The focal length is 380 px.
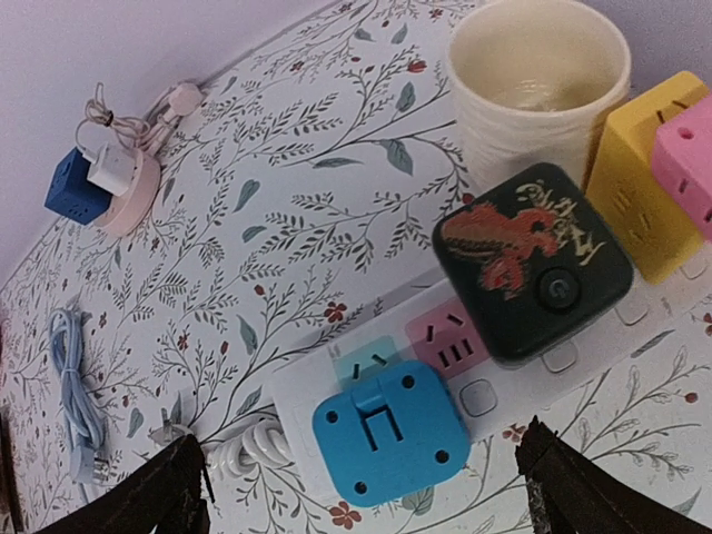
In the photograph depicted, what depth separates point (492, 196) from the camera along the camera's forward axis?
0.124 m

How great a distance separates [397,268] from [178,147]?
0.968 feet

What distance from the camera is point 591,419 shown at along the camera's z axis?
15.7cm

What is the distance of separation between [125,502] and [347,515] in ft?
0.558

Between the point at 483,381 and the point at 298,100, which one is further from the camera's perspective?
the point at 298,100

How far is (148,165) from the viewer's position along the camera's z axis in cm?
35.1

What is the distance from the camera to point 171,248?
320mm

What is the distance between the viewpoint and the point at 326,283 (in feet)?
0.799

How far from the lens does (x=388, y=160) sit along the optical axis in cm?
25.5

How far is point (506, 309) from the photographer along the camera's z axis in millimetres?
111

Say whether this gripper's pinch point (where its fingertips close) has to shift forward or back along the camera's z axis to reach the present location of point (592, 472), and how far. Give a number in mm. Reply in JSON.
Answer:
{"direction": "back", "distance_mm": 30}

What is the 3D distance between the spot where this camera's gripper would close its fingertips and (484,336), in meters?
0.054

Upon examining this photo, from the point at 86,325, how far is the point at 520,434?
0.432m

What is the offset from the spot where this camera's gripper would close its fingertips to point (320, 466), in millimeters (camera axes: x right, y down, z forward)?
(-20, 52, 82)

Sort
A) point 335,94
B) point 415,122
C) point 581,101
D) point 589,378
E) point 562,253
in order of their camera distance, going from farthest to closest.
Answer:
point 335,94 > point 415,122 > point 581,101 > point 589,378 > point 562,253

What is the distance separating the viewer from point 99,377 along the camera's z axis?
31.5 cm

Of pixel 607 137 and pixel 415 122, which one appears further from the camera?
pixel 415 122

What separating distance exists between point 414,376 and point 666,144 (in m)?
0.132

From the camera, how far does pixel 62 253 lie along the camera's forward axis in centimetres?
43.4

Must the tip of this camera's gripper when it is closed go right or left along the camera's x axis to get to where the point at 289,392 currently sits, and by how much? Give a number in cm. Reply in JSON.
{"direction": "left", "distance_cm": 3.8}

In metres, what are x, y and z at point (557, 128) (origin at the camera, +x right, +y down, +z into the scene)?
(0.082, -0.056, 0.134)

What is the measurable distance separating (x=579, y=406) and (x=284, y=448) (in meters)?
0.159

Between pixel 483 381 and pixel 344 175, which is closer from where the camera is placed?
pixel 483 381

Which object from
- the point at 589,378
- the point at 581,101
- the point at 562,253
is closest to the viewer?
the point at 562,253

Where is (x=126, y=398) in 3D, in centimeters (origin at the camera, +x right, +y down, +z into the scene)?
(-21.2, 12.4, 28.9)

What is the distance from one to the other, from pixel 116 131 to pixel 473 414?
1.399ft

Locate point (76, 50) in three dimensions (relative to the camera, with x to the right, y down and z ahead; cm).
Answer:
(-32.8, -24.9, 30.8)
